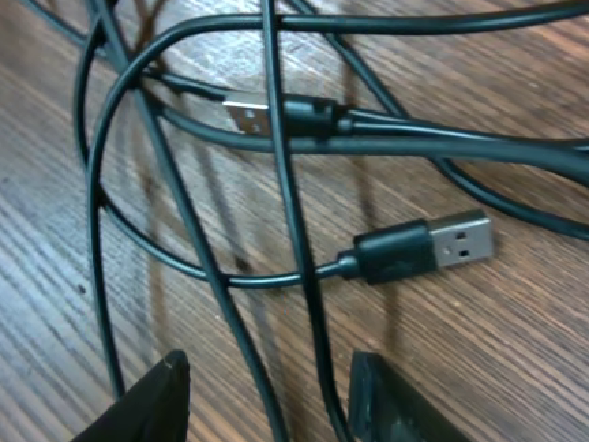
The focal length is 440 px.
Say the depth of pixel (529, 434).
105 millimetres.
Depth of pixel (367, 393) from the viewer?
89 millimetres.
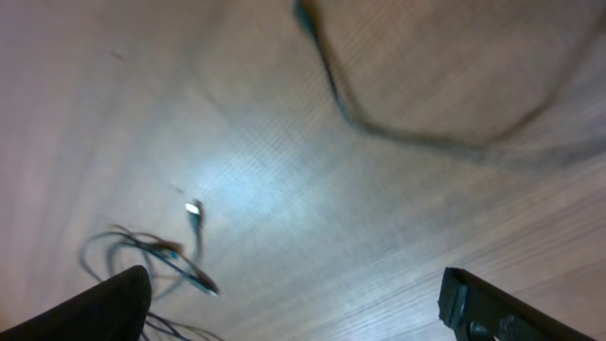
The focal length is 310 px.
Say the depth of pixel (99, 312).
71 millimetres.
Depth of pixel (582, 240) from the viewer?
164 millimetres.
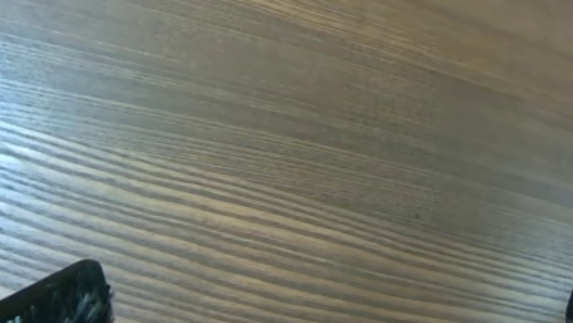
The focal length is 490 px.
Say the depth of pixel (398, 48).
350 millimetres.
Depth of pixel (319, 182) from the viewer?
315 millimetres.
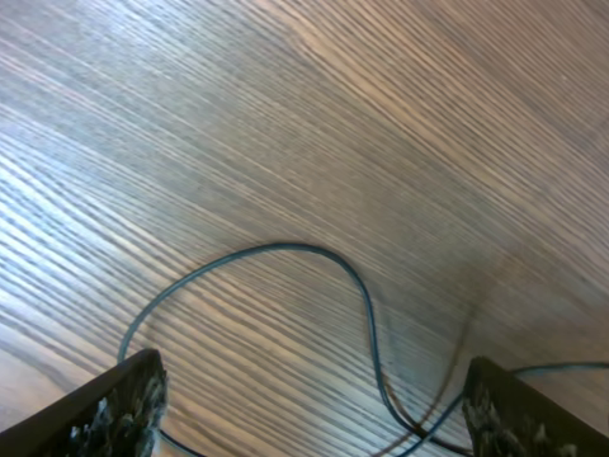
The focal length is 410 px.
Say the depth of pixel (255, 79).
202 millimetres.
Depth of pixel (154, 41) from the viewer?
196 millimetres.
